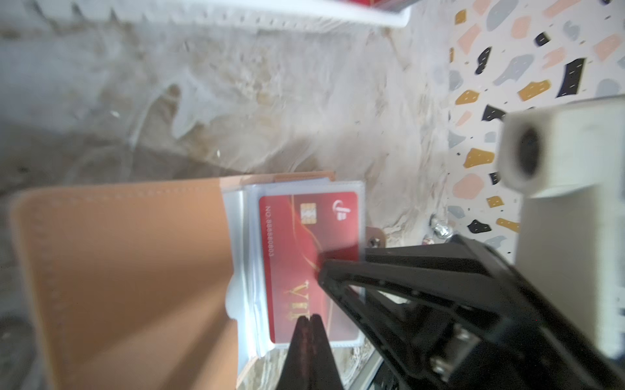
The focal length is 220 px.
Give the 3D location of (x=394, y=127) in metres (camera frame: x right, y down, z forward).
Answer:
(0.097, -0.080, 0.250)

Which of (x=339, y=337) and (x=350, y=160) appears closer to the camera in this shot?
(x=339, y=337)

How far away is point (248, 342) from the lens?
119 millimetres

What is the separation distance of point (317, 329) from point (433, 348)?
0.06m

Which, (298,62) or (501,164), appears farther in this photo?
(298,62)

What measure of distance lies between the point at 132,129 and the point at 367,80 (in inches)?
7.29

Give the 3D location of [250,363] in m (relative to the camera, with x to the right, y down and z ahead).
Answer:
(-0.034, 0.087, 0.127)

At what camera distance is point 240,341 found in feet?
0.36

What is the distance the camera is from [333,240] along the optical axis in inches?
4.60

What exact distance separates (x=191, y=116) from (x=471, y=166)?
557mm

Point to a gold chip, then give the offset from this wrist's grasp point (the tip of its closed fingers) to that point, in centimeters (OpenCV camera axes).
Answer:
(309, 213), offset (0.0, -4.5, 1.9)

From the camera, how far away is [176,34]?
9.0cm

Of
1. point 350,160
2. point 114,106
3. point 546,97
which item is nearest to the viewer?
point 114,106

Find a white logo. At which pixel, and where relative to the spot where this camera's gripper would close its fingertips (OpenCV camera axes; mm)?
[341, 213], offset (17, -45, 18)

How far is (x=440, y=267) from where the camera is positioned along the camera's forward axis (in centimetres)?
12.1

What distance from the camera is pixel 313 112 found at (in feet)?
0.50

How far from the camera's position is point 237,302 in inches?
4.20

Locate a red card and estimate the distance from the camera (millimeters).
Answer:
(304, 243), 118 millimeters

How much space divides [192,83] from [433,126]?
1.210 ft

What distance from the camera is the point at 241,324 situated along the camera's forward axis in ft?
0.36
